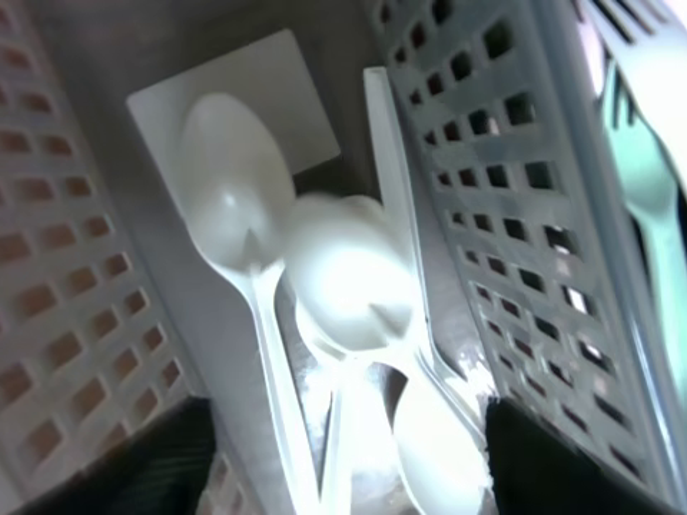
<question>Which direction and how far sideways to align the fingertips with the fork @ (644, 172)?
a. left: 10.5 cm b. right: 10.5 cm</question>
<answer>b.</answer>
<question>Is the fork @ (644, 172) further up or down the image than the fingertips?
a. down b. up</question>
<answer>b.</answer>
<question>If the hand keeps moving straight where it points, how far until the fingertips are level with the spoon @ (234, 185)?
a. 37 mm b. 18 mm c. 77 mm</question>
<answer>c.</answer>
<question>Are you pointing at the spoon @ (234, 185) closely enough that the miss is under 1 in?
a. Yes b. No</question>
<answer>b.</answer>
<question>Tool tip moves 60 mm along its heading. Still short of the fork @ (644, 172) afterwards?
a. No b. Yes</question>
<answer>b.</answer>
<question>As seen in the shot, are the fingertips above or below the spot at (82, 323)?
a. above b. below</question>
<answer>b.</answer>
